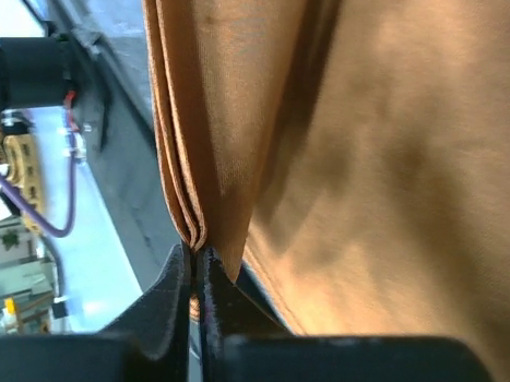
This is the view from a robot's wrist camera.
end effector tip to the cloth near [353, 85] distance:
7.5 centimeters
